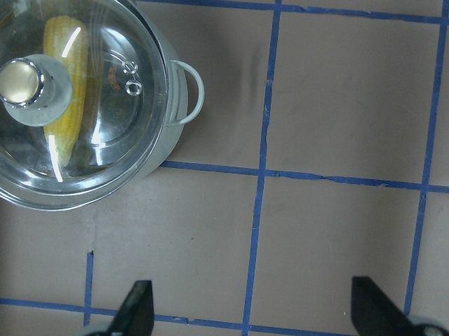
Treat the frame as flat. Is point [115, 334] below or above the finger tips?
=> below
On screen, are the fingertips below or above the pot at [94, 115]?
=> below
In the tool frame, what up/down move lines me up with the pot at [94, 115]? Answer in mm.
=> 101 mm up
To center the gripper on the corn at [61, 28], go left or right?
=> left
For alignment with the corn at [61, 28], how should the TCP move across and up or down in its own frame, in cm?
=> 20.7 cm to the left and 20.2 cm up
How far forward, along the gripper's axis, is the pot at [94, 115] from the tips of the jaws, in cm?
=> roughly 26.0 cm
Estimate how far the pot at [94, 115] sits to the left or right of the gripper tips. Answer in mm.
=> 179 mm to the left
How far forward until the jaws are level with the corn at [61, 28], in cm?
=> roughly 24.0 cm
